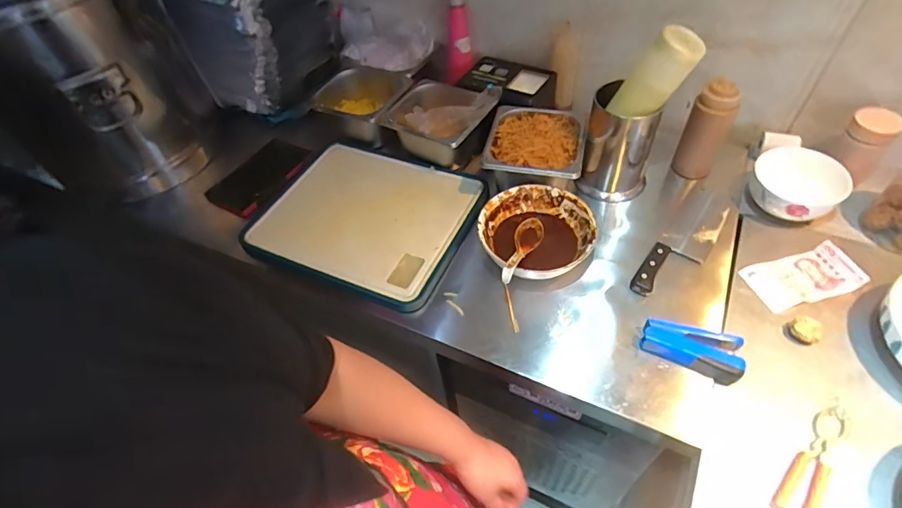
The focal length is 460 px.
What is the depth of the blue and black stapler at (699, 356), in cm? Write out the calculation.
Edge pixels: (639, 338), (746, 364)
Real size ≈ 14.6 cm
Apparent size = sqrt((746 - 639)^2 + (364 - 338)^2) = 110 px
Distance from the camera = focal length * real size / apparent size = 460 * 14.6 / 110 = 61.1 cm
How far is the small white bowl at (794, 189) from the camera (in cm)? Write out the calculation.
Edge pixels: (747, 186), (853, 186)
Real size ≈ 17.5 cm
Apparent size = 853 - 747 = 106 px
Distance from the camera = focal length * real size / apparent size = 460 * 17.5 / 106 = 75.9 cm
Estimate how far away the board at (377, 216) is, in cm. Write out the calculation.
Edge pixels: (266, 205), (445, 271)
Real size ≈ 34.0 cm
Apparent size = sqrt((445 - 266)^2 + (271 - 205)^2) = 191 px
Distance from the camera = focal length * real size / apparent size = 460 * 34.0 / 191 = 81.9 cm
